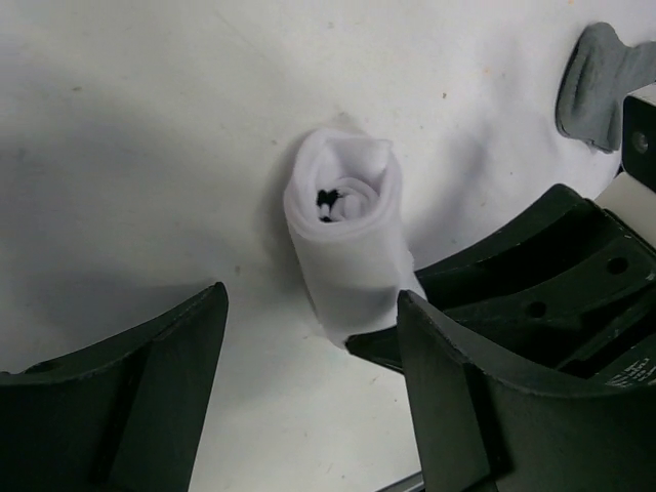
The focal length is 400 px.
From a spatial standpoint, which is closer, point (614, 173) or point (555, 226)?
point (555, 226)

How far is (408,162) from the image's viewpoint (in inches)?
8.25

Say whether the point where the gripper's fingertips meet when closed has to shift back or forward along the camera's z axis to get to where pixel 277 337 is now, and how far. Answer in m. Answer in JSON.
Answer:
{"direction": "forward", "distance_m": 0.037}

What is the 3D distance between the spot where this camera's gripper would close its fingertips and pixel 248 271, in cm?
2.9

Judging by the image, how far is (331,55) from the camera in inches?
6.02

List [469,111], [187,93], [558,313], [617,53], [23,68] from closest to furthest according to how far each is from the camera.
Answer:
1. [23,68]
2. [187,93]
3. [558,313]
4. [469,111]
5. [617,53]

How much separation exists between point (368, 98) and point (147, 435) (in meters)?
0.149

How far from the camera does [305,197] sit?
0.151 meters

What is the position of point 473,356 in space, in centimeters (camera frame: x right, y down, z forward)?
(3.2, 2.3, 8.6)

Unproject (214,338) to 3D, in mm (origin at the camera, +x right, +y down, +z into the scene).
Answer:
(-37, 30, 132)

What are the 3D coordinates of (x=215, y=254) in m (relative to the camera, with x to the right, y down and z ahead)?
(-0.041, 0.002, 0.148)

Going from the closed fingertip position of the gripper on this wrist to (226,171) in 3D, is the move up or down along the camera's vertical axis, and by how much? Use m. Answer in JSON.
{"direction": "up", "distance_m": 0.044}

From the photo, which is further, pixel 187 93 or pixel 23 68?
pixel 187 93

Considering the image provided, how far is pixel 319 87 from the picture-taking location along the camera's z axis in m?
0.154

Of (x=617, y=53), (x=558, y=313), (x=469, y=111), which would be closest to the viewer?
(x=558, y=313)

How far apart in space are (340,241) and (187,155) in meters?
0.060

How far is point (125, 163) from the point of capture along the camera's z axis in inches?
4.58

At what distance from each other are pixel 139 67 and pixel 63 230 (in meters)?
0.050

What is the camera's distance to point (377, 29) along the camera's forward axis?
164 mm

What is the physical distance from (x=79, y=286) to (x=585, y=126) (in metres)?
0.409

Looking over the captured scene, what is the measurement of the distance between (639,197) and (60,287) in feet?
0.762

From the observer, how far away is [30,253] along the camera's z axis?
108 mm

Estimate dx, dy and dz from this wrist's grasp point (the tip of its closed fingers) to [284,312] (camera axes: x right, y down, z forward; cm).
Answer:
(-1.3, 1.1, 3.4)

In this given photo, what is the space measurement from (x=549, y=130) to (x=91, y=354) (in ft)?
1.171

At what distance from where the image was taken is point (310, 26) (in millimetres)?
142

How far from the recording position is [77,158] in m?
0.108

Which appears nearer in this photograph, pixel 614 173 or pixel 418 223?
pixel 418 223
